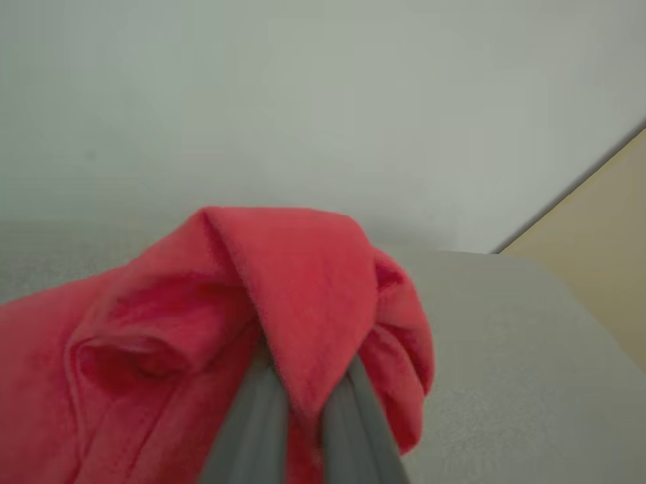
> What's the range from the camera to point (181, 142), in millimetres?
I'd estimate 438mm.
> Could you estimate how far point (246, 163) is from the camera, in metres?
Point (246, 163) sits about 0.494m away.
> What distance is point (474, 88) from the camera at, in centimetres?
It's about 53.1cm away.
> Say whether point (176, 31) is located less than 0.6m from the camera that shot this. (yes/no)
Yes
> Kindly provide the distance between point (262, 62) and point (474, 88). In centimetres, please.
About 33.1cm, straight-line.
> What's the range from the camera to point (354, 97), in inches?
Around 18.8in.
